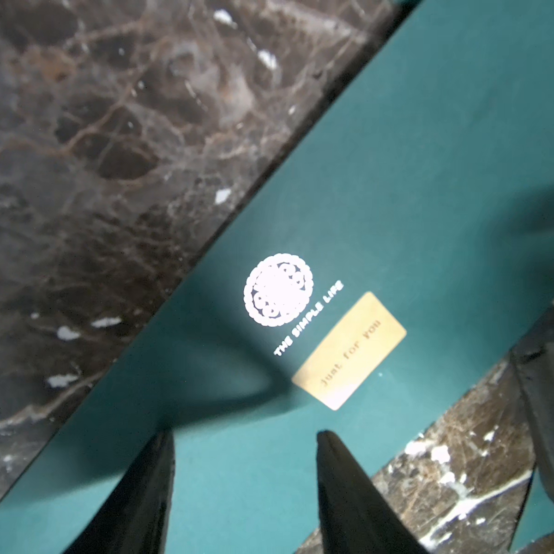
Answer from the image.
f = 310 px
How much up or down, in tool terms, separates the jaws' aim from the green envelope at (463, 179) (millimetres)? Answer in JSON. Positive means up. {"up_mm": 68}
Checking alignment with the green envelope at (463, 179): does the arm go left or right? Answer in JSON. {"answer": "right"}
Ignoring left-right and up-down, how far ahead of the fingers along the tool axis is the green envelope at (463, 179) (millimetres)? Answer in JSON. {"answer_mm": 31}
